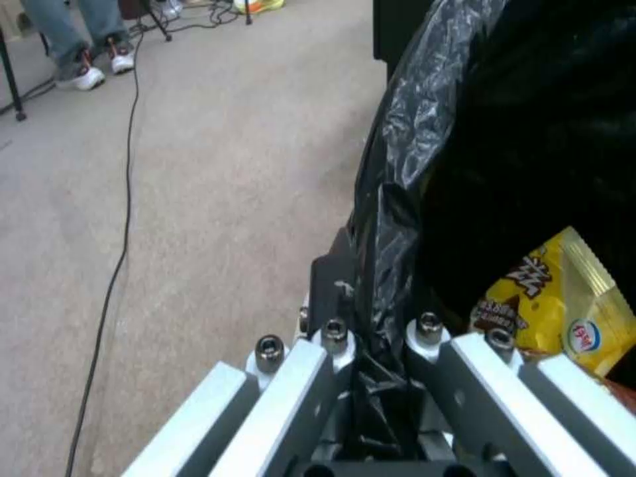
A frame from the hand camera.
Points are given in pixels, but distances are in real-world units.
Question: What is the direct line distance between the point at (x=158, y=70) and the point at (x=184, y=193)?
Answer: About 75.3 cm.

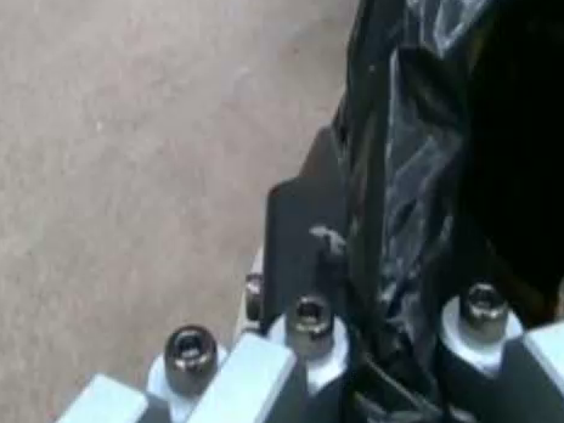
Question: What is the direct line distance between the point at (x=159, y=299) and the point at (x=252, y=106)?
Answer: About 20.3 cm.

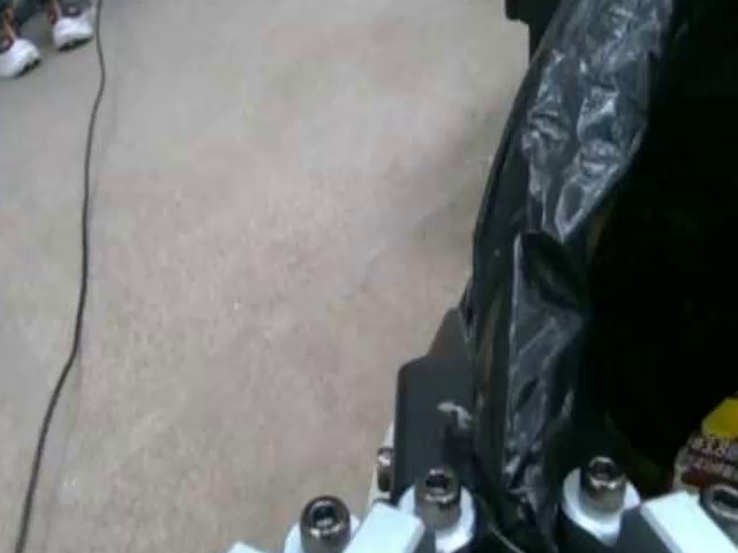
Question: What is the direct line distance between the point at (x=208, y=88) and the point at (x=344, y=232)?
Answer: About 52.8 cm.

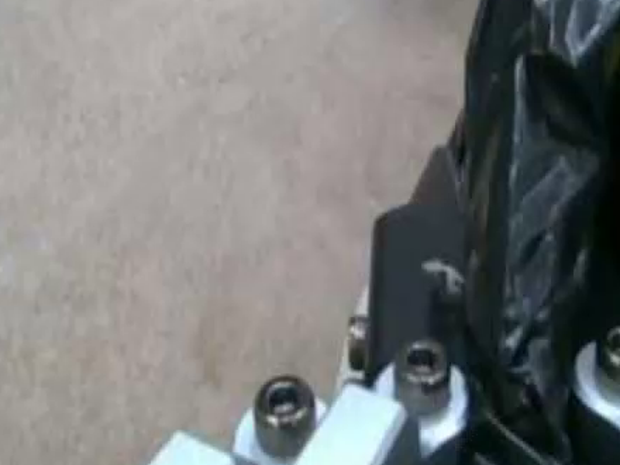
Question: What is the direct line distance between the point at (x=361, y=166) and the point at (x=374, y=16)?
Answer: About 18.4 cm.

